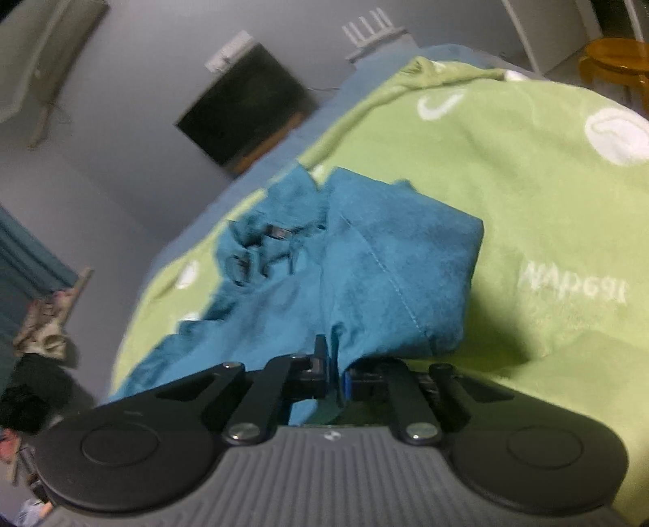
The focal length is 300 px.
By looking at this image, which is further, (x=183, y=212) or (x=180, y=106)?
(x=183, y=212)

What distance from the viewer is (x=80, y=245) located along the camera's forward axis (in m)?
1.94

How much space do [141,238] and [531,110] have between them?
3.00 m

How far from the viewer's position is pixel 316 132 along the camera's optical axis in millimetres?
865

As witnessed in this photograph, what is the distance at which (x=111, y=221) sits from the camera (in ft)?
7.37

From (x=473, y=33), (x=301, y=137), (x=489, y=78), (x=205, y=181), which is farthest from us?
(x=205, y=181)

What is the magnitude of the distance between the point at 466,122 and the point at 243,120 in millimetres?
1749

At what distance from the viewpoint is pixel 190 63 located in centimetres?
154.6

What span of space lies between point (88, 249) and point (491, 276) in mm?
2840

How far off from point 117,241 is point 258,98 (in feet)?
5.91

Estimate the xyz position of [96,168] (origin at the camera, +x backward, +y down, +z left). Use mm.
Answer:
(-2031, -973, 2148)

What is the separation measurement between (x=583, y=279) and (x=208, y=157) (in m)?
2.36

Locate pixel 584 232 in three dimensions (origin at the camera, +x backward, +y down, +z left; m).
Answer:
(-0.198, -0.038, -0.230)

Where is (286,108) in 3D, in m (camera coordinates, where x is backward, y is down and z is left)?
(-1.703, -1.057, 0.276)

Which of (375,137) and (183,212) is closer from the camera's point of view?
(375,137)

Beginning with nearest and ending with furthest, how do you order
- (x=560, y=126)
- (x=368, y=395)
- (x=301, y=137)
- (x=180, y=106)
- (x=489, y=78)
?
1. (x=368, y=395)
2. (x=560, y=126)
3. (x=489, y=78)
4. (x=301, y=137)
5. (x=180, y=106)

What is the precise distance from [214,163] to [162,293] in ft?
5.05

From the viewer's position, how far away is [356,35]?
4.755ft

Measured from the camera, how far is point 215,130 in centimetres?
176.7

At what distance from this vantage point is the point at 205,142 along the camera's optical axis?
1.82 meters

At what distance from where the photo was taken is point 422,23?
52.59 inches

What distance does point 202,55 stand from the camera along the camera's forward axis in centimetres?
151.9

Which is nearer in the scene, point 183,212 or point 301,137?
point 301,137
